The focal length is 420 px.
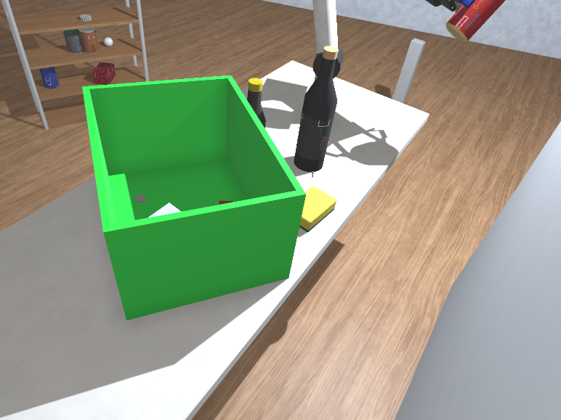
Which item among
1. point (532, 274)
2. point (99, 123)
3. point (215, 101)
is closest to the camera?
point (532, 274)

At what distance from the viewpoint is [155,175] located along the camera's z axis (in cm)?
98.5

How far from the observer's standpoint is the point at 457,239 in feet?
6.26

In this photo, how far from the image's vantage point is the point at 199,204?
3.059 ft

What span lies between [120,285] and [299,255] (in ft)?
1.17

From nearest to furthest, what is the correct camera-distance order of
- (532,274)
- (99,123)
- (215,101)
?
(532,274)
(99,123)
(215,101)

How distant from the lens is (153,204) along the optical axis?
915mm

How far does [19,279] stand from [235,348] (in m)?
0.40

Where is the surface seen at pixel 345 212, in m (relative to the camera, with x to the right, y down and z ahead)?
(0.150, 0.005, 0.971)

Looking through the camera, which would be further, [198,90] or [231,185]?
[231,185]

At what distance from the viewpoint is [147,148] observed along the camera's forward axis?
955 millimetres

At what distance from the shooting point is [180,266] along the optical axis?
0.67m

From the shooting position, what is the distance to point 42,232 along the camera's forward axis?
83.1 centimetres

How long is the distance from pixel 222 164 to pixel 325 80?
32.1 centimetres

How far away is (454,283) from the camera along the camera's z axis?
1.64m

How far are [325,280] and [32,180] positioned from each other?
4.445 feet

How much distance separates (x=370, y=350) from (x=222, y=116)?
966 millimetres

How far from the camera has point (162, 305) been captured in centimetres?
72.4

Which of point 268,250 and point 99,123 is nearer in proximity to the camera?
point 268,250

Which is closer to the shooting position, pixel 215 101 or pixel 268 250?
pixel 268 250

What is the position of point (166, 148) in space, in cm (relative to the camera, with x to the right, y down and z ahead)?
(-26.2, -14.2, 97.4)

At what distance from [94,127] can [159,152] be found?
24.8 centimetres

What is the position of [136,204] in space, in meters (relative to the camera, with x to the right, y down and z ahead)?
(-0.309, -0.011, 0.909)
